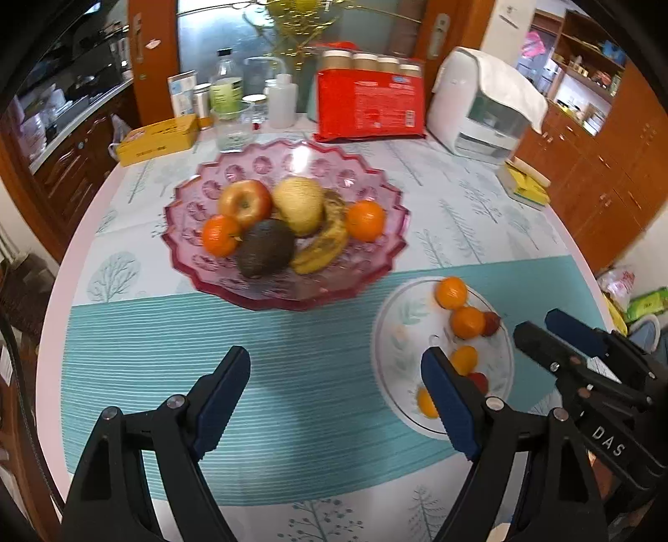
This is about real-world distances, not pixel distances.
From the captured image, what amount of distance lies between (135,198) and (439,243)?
0.517 m

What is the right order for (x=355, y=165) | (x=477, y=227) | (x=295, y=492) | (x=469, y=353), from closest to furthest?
(x=295, y=492) < (x=469, y=353) < (x=355, y=165) < (x=477, y=227)

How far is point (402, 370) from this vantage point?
25.3 centimetres

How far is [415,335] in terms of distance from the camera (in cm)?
27.6

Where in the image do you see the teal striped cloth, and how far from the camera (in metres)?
(292, 346), 0.252 metres

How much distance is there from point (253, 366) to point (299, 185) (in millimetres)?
196

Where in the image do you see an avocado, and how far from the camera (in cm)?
(265, 248), 24.0 cm

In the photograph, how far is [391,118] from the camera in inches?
18.47

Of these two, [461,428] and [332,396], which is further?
[332,396]

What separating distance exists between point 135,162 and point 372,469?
2.194ft

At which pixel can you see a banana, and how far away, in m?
[324, 250], 0.270 m

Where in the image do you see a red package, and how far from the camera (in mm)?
(370, 111), 439 mm

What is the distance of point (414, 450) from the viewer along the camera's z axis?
20.8cm

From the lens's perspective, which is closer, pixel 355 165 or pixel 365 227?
pixel 365 227

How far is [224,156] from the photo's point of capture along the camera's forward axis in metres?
0.306

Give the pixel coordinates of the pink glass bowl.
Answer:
(376, 200)

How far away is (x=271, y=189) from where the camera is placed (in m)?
0.345

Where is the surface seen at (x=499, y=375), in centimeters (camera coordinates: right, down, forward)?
(21.2, 11.8, 25.9)

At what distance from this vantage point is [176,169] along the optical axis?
384mm

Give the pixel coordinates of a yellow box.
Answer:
(157, 140)

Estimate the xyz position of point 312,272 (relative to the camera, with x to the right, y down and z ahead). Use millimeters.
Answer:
(-22, -11, 276)

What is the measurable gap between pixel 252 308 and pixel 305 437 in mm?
129

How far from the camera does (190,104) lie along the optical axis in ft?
1.401
